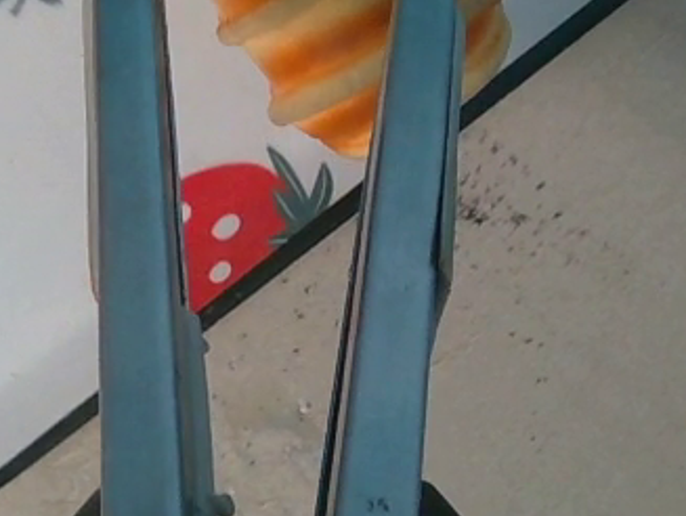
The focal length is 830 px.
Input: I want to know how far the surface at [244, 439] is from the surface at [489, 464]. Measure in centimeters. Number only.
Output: 8.7
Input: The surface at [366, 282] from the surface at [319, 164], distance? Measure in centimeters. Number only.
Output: 17.2
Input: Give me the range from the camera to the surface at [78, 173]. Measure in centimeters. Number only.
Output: 24.3
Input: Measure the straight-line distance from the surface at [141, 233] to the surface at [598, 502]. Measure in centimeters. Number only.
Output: 26.1
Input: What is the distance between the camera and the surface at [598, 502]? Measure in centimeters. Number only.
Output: 30.5
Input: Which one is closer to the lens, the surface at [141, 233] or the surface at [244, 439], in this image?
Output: surface at [141, 233]
